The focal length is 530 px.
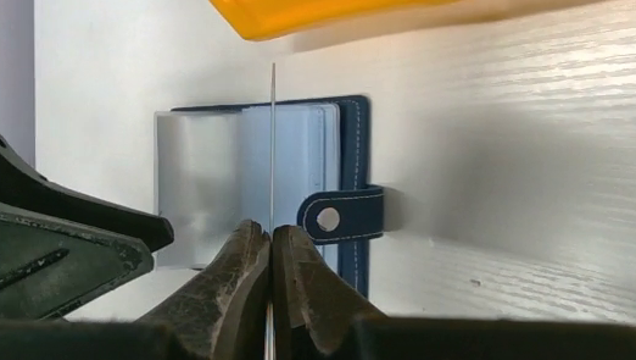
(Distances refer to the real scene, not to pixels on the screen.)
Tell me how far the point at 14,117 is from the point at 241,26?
0.513 m

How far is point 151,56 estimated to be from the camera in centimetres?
38.9

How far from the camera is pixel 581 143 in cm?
17.9

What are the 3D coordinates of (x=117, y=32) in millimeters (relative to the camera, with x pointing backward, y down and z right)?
(-430, -125, -169)

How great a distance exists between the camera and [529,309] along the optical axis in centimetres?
19.4

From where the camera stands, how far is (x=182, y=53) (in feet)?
1.168

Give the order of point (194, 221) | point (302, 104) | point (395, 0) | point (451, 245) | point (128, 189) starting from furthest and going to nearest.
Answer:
point (128, 189) > point (194, 221) > point (302, 104) > point (451, 245) > point (395, 0)

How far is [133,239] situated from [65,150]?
0.366 m

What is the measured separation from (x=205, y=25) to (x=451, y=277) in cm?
22.3

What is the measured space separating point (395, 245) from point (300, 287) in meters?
0.144

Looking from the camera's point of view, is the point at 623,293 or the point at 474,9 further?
the point at 474,9

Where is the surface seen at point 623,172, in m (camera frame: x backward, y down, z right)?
(-0.171, -0.002, 0.096)

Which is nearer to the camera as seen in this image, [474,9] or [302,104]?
[474,9]

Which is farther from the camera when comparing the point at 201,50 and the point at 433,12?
the point at 201,50

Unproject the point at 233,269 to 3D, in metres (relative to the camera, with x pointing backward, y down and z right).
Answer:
(-0.105, 0.018, -0.017)

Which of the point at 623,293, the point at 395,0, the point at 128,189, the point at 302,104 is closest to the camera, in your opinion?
the point at 623,293

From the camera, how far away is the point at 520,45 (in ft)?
0.631

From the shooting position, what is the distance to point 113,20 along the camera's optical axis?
1.426 ft

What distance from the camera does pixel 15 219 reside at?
0.205 meters

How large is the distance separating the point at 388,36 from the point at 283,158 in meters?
0.080

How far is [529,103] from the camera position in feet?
0.628

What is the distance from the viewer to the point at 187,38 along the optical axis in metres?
0.352

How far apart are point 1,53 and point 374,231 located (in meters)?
0.593
